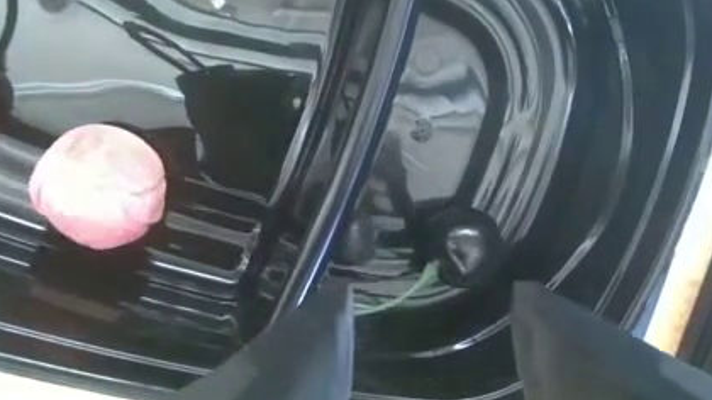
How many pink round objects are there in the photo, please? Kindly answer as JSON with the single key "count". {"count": 1}
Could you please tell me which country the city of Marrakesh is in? Morocco
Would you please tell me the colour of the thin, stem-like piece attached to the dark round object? The thin, stem-like piece is green.
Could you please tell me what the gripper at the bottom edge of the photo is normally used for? It is normally used for grasping and holding objects.
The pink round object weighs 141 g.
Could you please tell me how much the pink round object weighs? The pink round object weighs 141 g.
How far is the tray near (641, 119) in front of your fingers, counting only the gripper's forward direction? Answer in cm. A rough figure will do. 6 cm
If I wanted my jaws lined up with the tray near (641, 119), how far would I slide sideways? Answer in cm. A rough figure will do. Right by 6 cm
